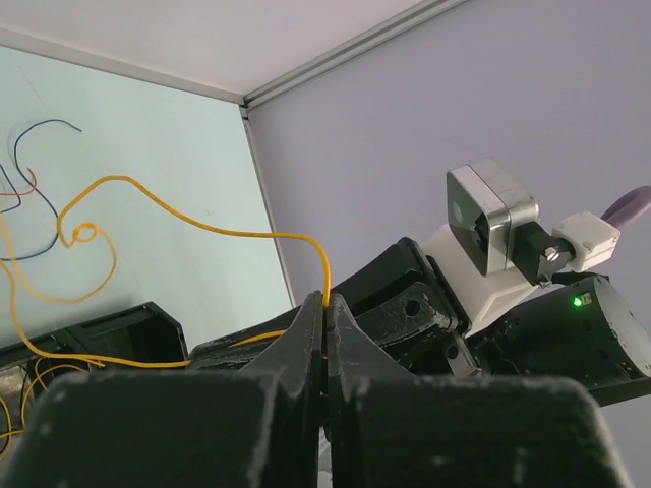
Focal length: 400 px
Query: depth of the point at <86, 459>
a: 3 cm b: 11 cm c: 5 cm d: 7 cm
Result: a
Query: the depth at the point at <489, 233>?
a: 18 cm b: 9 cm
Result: a
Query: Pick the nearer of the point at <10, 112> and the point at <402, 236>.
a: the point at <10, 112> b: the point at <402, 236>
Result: a
